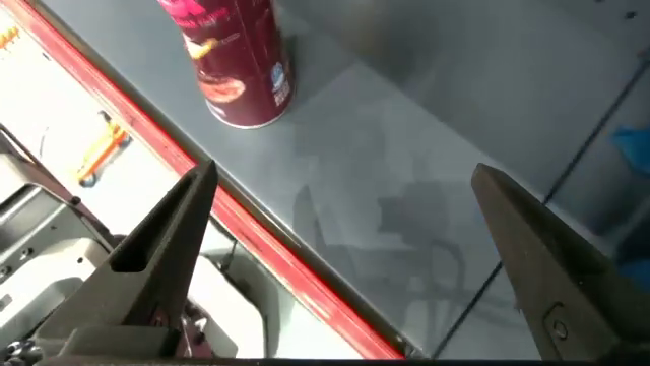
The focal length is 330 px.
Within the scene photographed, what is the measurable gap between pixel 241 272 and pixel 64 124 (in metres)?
0.959

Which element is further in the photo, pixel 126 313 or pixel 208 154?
pixel 208 154

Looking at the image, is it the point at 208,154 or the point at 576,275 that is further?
the point at 208,154

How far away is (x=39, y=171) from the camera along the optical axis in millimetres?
395

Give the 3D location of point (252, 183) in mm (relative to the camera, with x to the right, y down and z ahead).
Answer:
(-52, 1, 238)

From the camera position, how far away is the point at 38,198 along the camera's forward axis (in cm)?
37.3

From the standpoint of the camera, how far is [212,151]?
24.6 centimetres

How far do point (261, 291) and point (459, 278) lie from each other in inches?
35.48

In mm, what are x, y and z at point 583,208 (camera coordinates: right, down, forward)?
(193, 20, 245)

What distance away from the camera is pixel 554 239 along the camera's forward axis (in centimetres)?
8.7

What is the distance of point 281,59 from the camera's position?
210 millimetres

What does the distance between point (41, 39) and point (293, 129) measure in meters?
0.243

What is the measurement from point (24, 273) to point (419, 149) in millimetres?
420

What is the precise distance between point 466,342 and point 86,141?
1.497 meters

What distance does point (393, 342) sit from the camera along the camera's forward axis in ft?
0.699

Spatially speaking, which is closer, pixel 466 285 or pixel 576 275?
pixel 576 275

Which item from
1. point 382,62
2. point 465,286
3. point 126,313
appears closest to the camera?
point 126,313

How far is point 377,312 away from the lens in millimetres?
215

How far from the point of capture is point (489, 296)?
0.222 metres

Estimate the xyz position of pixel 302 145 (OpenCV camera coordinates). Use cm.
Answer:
(-1.7, -2.8, 25.0)

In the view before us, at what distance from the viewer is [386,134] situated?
0.257 metres

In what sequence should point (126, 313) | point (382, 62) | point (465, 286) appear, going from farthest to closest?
point (382, 62)
point (465, 286)
point (126, 313)

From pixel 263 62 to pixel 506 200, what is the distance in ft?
0.484
